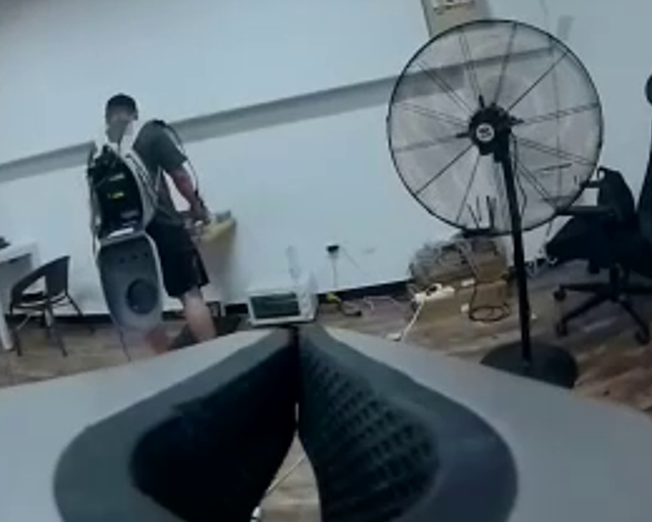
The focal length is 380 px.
Input: How far is the pedestal fan at <492, 129> from where the picture was taken in meters? A rough figure will do.
Output: 1.3 m
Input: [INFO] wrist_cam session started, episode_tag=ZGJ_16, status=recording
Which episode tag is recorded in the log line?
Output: ZGJ_16
Input: Which one is closer to the lens, pixel <257, 156> or pixel <638, 56>, in this image?
Output: pixel <638, 56>
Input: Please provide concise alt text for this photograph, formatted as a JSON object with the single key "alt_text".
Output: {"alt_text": "View past a gripper's jaws of a room with a person wearing a backpack-like device, a large standing fan and chairs."}
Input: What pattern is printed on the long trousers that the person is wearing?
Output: The person is wearing plain dark shorts rather than long trousers.
Input: Measure how far the pedestal fan at <492, 129> and pixel <78, 176> are from each other. Answer in meters. A rough figure will do.
Output: 3.0 m
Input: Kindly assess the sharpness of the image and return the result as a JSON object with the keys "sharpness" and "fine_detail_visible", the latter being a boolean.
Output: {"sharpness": "soft and somewhat blurry", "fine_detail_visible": false}
